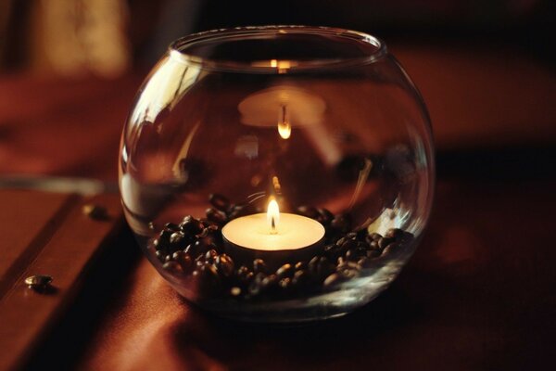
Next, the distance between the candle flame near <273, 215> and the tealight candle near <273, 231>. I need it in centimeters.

About 0.7 centimetres

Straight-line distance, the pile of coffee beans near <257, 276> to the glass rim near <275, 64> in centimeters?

About 7.8 centimetres

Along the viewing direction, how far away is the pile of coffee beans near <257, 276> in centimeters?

About 37.6 centimetres

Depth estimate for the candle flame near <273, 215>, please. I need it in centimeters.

About 41.8 centimetres

